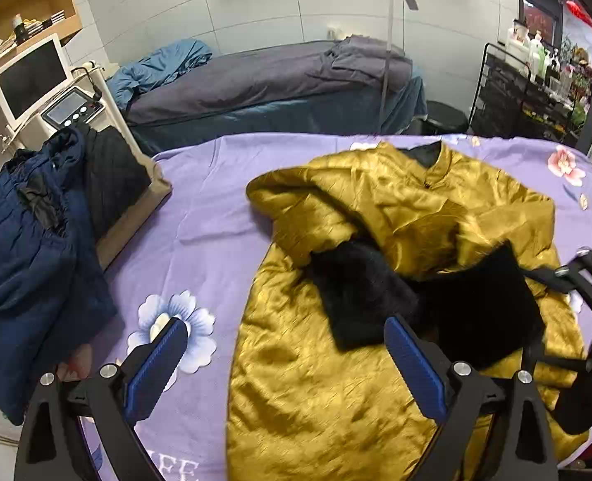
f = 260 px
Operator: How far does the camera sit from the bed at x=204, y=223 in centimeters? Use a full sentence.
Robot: From the viewpoint of this photo, the bed at x=204, y=223 is 40.8 cm away.
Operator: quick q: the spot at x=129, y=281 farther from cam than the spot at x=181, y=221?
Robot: No.
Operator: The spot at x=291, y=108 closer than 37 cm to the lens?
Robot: No.
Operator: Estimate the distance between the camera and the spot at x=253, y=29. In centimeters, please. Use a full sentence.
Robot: The picture puts the spot at x=253, y=29 at a depth of 119.6 cm.
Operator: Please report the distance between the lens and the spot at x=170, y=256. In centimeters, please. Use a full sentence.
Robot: The spot at x=170, y=256 lies at roughly 37.3 cm from the camera.
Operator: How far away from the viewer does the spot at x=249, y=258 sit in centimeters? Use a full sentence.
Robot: The spot at x=249, y=258 is at a depth of 35.9 cm.
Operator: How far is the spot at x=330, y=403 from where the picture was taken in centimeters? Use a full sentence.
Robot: From the lens, the spot at x=330, y=403 is about 21.1 cm away.
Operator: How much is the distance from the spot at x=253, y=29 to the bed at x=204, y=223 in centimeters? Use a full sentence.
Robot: Going straight from the spot at x=253, y=29 to the bed at x=204, y=223 covers 155.4 cm.
